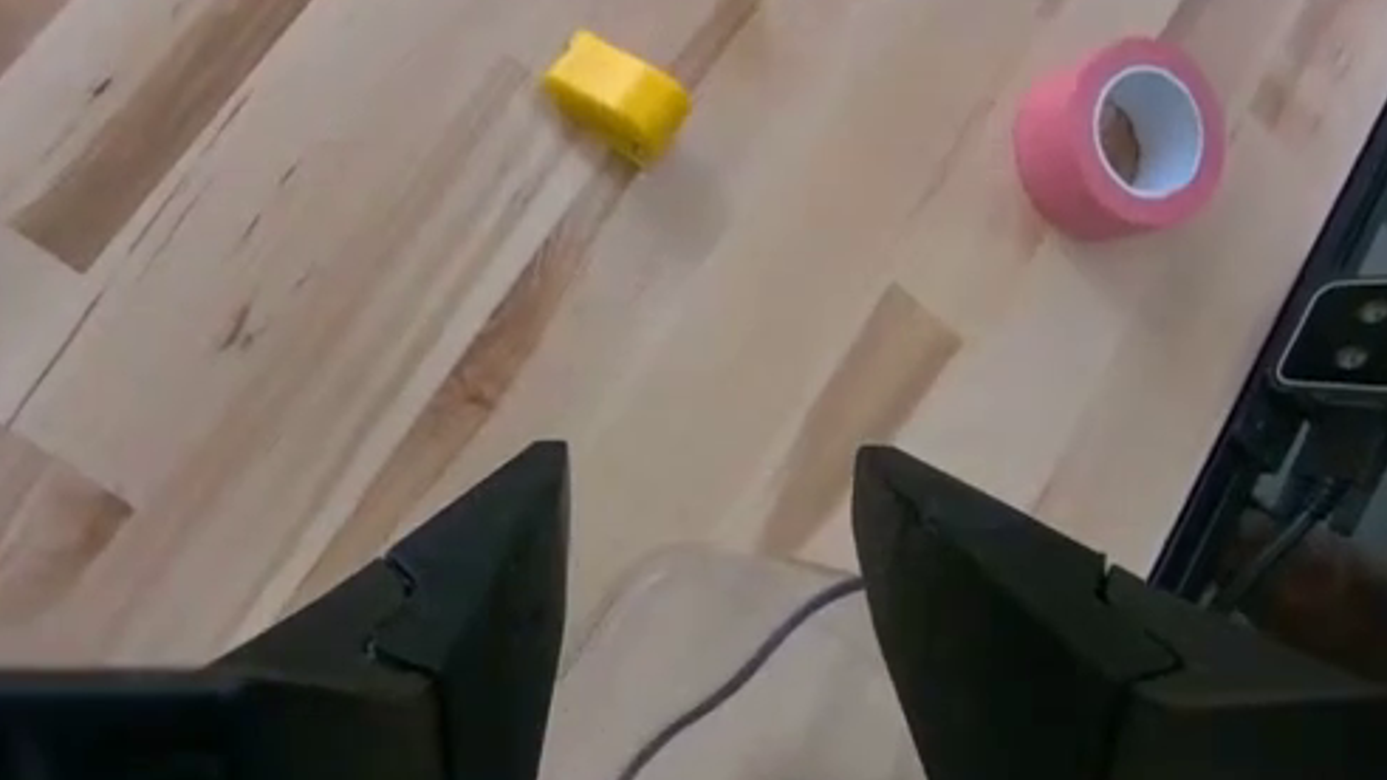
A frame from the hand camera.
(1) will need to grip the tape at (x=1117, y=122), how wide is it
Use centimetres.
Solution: Around 6.6 centimetres
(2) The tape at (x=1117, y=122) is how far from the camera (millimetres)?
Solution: Around 311 millimetres
